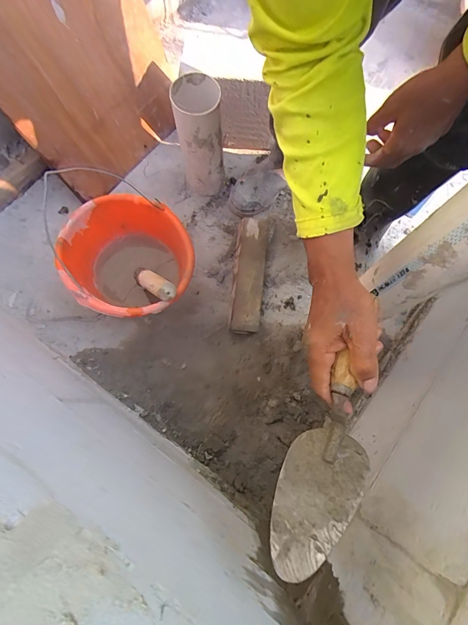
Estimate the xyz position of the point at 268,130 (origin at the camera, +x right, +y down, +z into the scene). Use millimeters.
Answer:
(82, -439, 805)

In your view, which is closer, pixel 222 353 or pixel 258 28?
pixel 258 28

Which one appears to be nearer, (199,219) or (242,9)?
(199,219)

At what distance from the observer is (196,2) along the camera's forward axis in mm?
957

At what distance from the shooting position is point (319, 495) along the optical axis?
0.300 m

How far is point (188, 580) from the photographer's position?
19.73 inches

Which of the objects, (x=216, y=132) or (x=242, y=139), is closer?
(x=216, y=132)

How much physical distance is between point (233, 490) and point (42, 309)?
560 millimetres

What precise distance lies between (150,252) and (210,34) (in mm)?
708

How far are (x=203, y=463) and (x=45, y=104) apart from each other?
2.449ft

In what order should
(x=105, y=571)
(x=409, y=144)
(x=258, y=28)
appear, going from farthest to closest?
(x=409, y=144), (x=258, y=28), (x=105, y=571)

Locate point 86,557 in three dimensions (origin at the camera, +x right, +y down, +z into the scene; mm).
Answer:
(-92, 152, 208)

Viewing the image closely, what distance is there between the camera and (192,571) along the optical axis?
0.509 meters

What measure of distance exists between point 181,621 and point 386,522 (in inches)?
9.68

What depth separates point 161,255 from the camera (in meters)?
0.793

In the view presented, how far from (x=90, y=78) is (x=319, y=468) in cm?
79.9

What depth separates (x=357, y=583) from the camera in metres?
0.336

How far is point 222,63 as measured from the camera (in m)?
1.000

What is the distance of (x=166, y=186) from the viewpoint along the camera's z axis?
0.841m

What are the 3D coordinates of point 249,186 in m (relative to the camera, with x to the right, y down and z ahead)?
(0.036, -0.294, 0.780)

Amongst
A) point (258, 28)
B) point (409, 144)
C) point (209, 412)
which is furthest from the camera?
point (209, 412)

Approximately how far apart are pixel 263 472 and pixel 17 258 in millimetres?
722

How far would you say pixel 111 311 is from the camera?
57.7 cm
